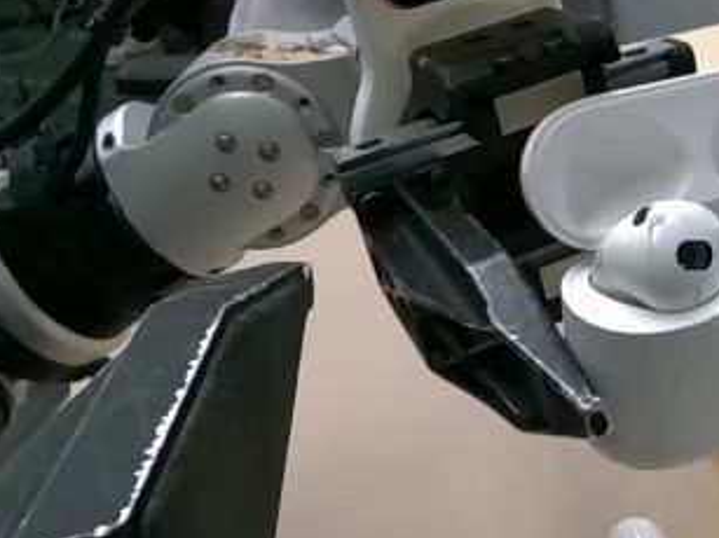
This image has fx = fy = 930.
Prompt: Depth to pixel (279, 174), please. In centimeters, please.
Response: 26.5

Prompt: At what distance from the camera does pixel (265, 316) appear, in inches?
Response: 3.4

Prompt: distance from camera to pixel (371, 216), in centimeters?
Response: 17.5

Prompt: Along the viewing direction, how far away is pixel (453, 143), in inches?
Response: 6.8

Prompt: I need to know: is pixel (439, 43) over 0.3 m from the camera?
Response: No.

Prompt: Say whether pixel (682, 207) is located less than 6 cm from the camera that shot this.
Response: No.

